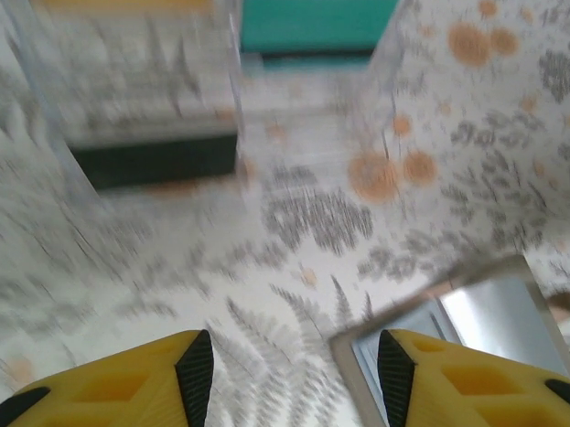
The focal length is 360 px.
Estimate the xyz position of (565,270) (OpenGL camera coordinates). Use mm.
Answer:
(233, -47, -290)

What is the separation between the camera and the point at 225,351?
220 millimetres

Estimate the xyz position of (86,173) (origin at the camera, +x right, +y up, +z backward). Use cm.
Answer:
(-11.3, 2.3, -20.2)

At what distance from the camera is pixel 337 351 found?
234 mm

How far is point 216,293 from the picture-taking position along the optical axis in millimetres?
227

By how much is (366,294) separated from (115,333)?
0.16 meters

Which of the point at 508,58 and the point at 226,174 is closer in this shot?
the point at 226,174

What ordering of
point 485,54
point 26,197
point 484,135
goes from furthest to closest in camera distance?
1. point 485,54
2. point 484,135
3. point 26,197

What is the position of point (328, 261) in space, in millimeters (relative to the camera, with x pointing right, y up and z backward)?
(31, -33, -248)

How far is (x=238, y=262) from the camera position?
234 mm

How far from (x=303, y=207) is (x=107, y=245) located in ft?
0.42

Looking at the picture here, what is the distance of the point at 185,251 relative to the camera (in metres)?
0.23

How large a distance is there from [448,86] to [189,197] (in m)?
0.24

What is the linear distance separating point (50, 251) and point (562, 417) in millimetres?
242

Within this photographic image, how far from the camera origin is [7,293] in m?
0.20

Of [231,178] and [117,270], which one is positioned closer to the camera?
[117,270]

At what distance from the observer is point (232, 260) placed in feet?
0.77

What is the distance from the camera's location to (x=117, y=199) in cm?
22.7

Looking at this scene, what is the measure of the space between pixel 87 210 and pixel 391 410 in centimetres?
20.9

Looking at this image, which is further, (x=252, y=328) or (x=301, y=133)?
(x=301, y=133)

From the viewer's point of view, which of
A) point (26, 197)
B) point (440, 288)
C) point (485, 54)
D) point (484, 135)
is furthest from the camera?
point (485, 54)

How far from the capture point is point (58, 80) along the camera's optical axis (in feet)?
0.78

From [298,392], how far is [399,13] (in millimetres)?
321
